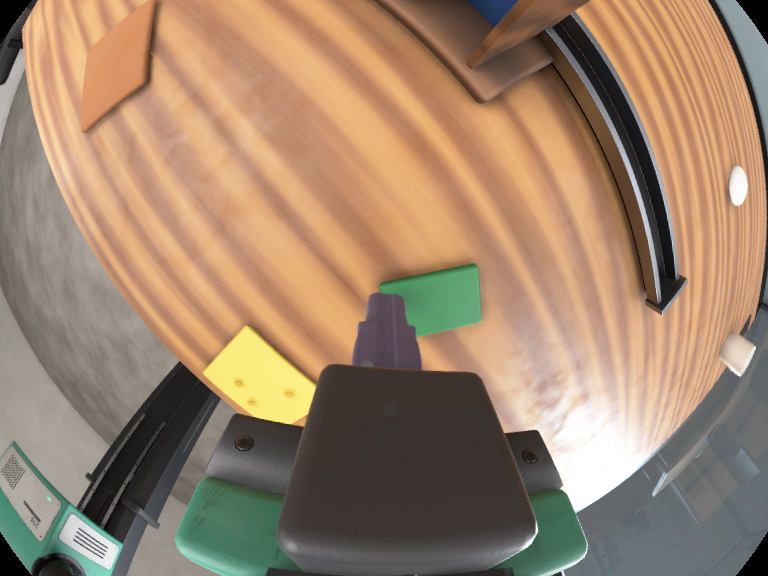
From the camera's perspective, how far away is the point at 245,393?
227mm

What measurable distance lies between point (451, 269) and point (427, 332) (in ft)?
0.166

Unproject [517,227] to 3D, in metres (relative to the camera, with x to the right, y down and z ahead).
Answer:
(0.098, -0.044, 0.181)

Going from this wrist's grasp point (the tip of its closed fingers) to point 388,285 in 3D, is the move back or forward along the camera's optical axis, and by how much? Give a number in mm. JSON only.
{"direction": "forward", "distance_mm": 19}

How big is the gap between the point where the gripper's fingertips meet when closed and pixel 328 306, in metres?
0.053

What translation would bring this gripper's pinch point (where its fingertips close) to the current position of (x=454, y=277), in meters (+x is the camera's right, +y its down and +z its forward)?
(0.048, -0.018, 0.018)

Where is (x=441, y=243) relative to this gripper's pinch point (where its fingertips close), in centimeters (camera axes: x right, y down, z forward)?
(3.9, -4.2, 1.7)

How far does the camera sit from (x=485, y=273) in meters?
0.194

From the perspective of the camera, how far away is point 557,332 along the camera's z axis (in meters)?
0.217

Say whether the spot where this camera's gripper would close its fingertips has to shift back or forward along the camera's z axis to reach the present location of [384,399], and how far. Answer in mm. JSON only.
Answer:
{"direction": "back", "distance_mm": 127}

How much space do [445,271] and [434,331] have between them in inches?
1.84

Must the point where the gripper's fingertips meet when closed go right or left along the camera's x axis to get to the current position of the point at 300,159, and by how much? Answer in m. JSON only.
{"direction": "left", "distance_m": 0.056}

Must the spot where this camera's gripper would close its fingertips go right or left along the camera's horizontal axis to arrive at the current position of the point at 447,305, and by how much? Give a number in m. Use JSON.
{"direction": "right", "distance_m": 0.045}

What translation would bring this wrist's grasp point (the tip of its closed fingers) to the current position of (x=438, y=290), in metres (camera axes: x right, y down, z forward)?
(0.037, -0.009, 0.021)

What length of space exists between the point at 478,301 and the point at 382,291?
0.071 metres

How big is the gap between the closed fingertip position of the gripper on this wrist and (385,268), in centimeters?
3.3

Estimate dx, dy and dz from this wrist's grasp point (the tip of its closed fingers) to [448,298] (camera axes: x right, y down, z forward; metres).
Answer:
(0.045, -0.003, 0.023)

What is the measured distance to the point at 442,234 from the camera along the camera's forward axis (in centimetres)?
18.3

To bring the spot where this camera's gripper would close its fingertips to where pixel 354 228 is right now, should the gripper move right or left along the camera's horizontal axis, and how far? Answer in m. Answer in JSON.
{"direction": "left", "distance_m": 0.021}

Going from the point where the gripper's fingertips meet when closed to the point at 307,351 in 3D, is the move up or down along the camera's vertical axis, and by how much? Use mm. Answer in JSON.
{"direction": "down", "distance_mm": 41}
